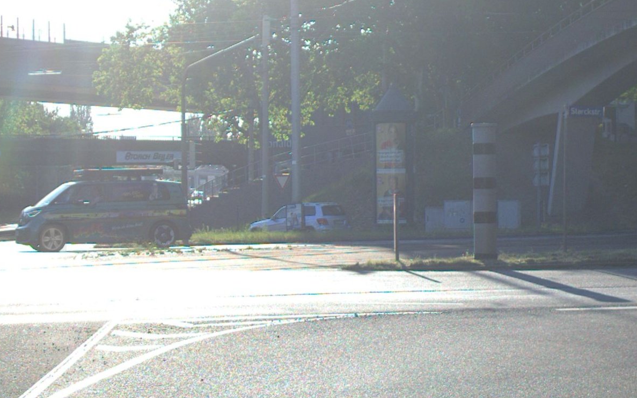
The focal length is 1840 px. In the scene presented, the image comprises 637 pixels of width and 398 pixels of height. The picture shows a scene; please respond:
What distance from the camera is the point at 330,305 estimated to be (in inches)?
908

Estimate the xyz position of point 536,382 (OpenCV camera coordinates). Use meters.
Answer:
(1.73, 1.44, 14.54)

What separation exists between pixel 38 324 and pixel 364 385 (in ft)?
22.0

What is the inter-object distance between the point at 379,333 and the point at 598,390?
16.7 ft

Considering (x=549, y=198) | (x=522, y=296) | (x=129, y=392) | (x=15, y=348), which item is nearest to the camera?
(x=129, y=392)

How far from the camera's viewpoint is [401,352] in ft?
55.2

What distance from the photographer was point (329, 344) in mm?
17614

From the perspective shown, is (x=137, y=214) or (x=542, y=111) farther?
(x=542, y=111)

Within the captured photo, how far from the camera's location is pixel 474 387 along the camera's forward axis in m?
14.1

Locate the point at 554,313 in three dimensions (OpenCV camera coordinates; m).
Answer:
(2.83, 1.37, 22.06)

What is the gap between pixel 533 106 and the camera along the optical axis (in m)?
77.8

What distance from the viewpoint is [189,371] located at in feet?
49.4

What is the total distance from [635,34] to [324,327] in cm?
4110

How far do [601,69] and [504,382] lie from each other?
53.3m

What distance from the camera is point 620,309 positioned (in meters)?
22.7

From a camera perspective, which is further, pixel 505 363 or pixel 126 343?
pixel 126 343

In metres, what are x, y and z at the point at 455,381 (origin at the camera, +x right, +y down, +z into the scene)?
(1.08, 1.44, 14.55)

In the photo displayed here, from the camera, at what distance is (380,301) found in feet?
77.3

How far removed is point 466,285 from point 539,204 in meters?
47.5

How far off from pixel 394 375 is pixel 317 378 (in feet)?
2.14

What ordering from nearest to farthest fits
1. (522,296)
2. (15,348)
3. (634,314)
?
(15,348) → (634,314) → (522,296)

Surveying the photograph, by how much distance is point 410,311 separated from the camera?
22.1m

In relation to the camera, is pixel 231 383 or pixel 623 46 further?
pixel 623 46
